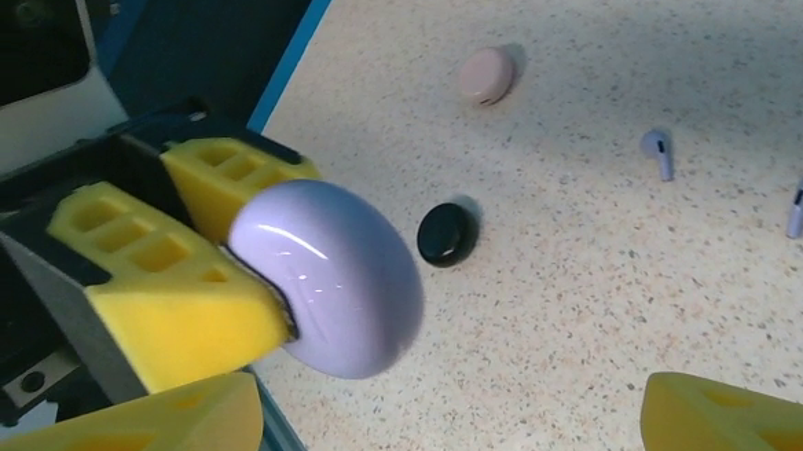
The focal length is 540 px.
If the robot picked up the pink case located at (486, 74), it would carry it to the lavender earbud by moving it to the right in the frame.
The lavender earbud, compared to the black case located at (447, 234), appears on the right side in the image.
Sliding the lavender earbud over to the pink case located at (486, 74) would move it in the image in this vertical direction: up.
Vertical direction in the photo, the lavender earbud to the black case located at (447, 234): down.
